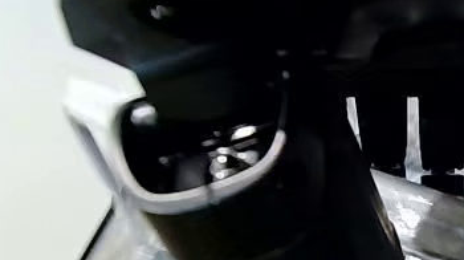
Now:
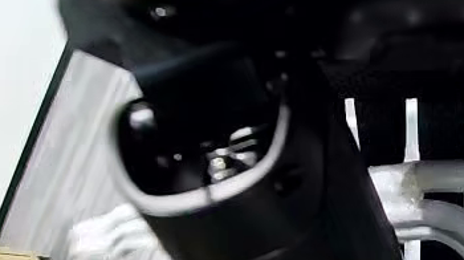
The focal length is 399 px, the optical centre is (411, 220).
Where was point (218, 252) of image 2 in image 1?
on the gripper
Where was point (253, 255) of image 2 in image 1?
on the gripper
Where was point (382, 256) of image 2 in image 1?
on the gripper
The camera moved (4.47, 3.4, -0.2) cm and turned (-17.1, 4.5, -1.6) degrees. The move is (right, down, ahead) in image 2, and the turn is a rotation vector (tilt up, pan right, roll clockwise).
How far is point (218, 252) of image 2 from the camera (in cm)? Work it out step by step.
Same point in image 1: it moves with the camera, so can't triangulate
Depth by eye ≈ 6.0 cm
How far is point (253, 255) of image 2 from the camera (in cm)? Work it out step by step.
Same point in image 1: it moves with the camera, so can't triangulate
Depth by eye ≈ 6.0 cm
